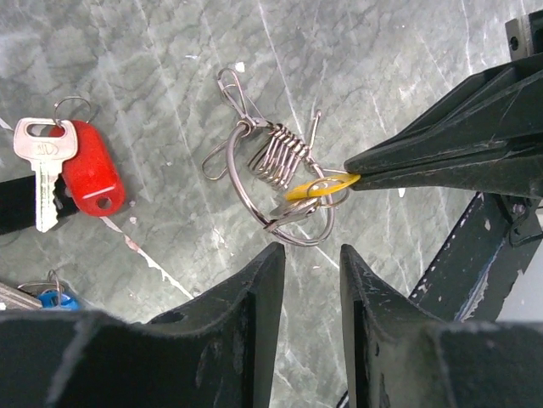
> If this shot were displayed mirrored, like a selfie preview, is the yellow tag near (338, 186) on the right or left of the silver key near (46, 152)?
Options: right | left
left
> Split the photo with one vertical cut so the yellow tag near (338, 186) and the red-tagged key near (91, 178) land in different parts: is the red-tagged key near (91, 178) in the left or right part?
Options: right | left
left
> If the gripper pushed the silver key near (46, 152) sideways away from itself, which way would the silver key near (46, 152) slide, left or right, from the camera's view?
Options: left | right
left
> If the gripper must move toward the red-tagged key near (91, 178), should it shift right or left in the camera image?
Options: left | right
left
